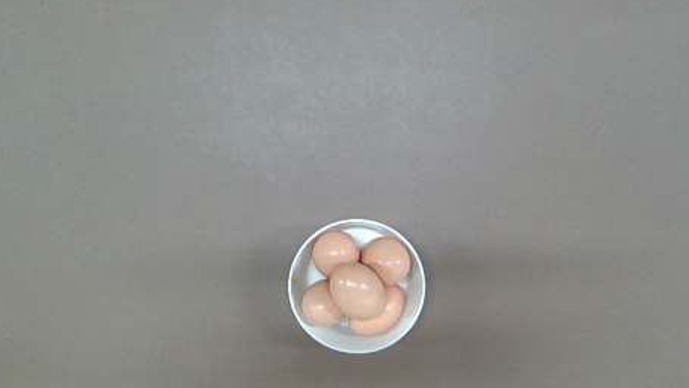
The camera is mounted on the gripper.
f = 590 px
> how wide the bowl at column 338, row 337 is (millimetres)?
119 millimetres
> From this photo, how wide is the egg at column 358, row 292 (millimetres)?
45 millimetres
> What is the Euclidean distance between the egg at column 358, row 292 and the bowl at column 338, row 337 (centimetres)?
5.4 centimetres
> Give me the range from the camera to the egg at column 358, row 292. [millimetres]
486 millimetres
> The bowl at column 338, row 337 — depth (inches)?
20.3 inches
